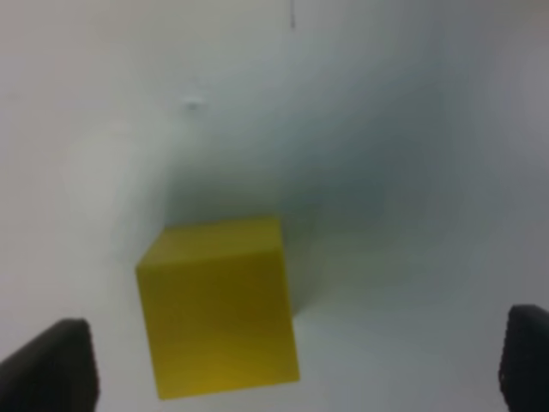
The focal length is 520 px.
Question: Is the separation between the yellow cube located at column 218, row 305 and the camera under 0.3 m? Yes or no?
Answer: Yes.

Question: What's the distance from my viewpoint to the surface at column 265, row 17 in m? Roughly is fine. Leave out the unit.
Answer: 0.16

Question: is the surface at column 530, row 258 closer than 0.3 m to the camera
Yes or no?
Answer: Yes.

